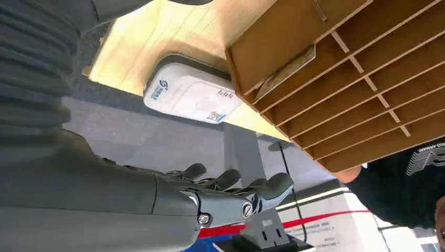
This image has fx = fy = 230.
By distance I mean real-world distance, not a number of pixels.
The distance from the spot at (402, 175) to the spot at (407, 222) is sixteen centimetres.
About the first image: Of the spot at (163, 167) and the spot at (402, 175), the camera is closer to the spot at (402, 175).
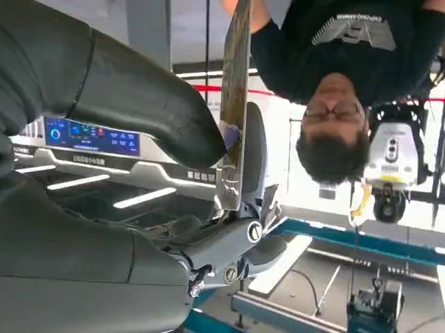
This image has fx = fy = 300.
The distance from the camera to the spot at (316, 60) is eighty-four centimetres.
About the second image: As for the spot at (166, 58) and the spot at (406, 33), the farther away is the spot at (166, 58).
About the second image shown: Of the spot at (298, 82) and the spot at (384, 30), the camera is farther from the spot at (298, 82).
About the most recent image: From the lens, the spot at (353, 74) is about eighty-two centimetres away.
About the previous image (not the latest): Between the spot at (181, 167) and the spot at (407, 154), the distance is two hundred eighteen centimetres.
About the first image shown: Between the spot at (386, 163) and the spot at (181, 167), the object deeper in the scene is the spot at (181, 167).
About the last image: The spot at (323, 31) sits eighty-two centimetres from the camera.
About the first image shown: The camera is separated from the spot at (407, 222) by seventy-five centimetres.
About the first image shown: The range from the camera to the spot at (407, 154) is seventy-three centimetres.
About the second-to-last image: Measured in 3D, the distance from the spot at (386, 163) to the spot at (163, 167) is two hundred thirteen centimetres.
